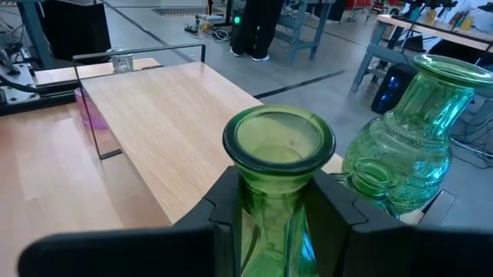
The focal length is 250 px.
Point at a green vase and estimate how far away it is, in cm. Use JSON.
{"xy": [401, 139], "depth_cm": 18.0}
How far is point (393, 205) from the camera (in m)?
0.187
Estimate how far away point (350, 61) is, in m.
3.772
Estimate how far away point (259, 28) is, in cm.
300.0
